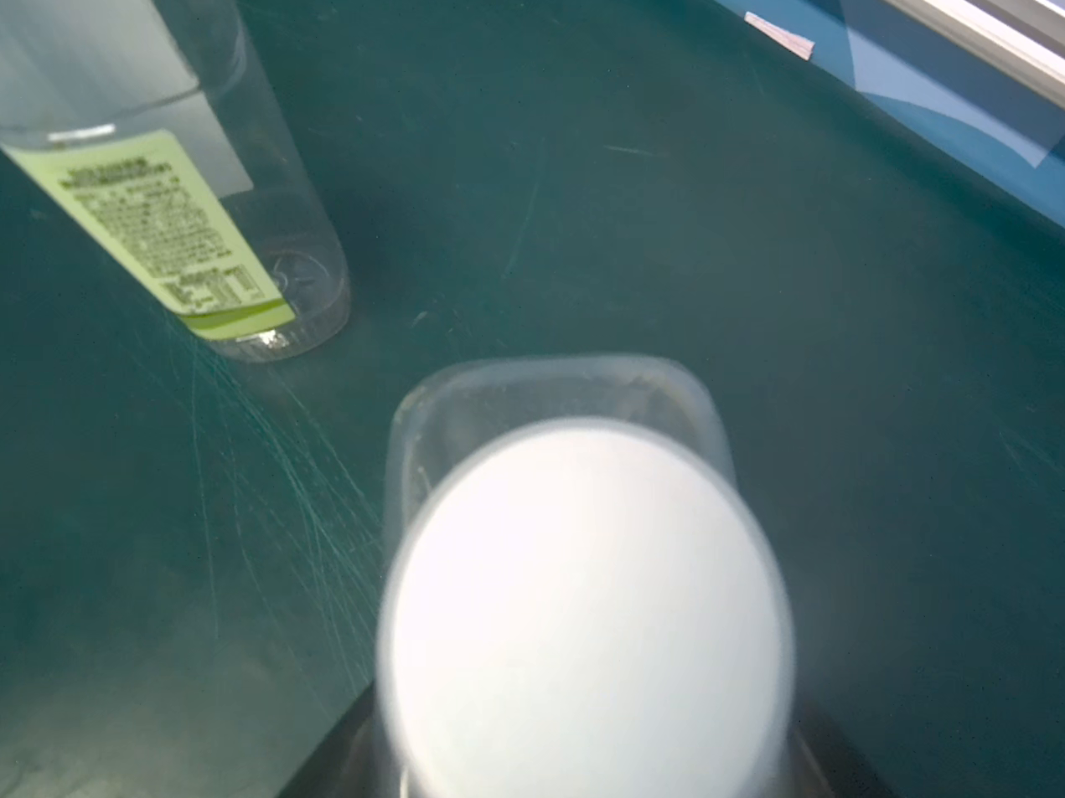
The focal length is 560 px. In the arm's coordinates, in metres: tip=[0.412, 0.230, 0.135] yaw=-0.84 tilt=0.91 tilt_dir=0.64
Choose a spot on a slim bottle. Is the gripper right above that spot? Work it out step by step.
Slim bottle: pixel (74, 26)
Where the gripper would land: (541, 690)
Offset right in the picture ≈ -0.108 m
Offset up in the picture ≈ 0.114 m
Picture right, in the arm's axes = (cos(yaw), sin(yaw)) = (cos(-0.84), sin(-0.84)) = (0.667, -0.745)
Picture up, in the arm's axes = (-sin(yaw), cos(yaw)) = (0.745, 0.667)
Move = offset right × picture right + offset up × picture up = -0.108 × (0.667, -0.745) + 0.114 × (0.745, 0.667) = (0.013, 0.156) m
Target = tip + move = (0.412, 0.230) + (0.013, 0.156) = (0.425, 0.386) m
Distance to move = √(0.013² + 0.156²) = 0.157 m
Lined up (within 0.02 m)? 0.157 ≥ 0.02, so no
